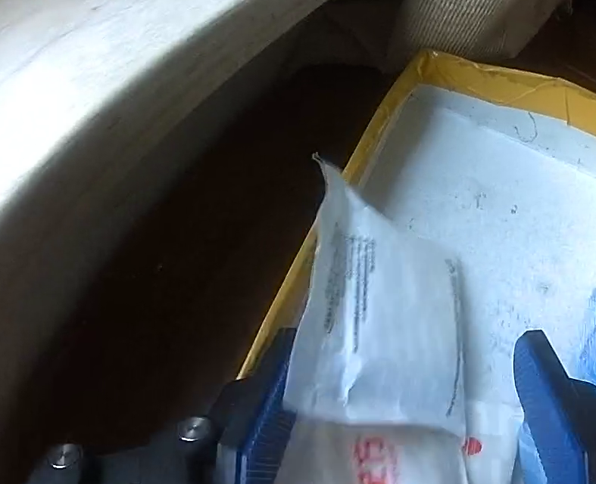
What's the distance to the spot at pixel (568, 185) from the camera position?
20.1 cm.
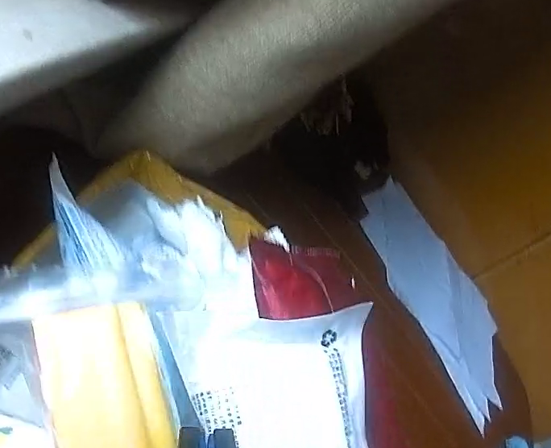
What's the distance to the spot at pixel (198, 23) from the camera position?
23.8 cm.
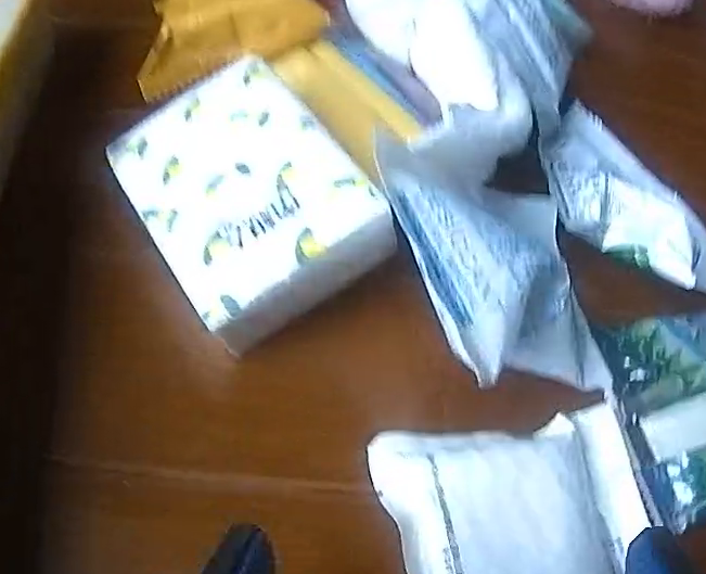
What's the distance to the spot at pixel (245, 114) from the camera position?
18.3 cm.
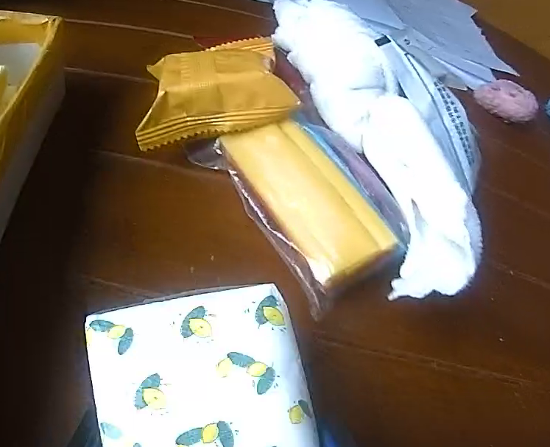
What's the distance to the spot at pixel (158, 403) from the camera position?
9.8 cm.
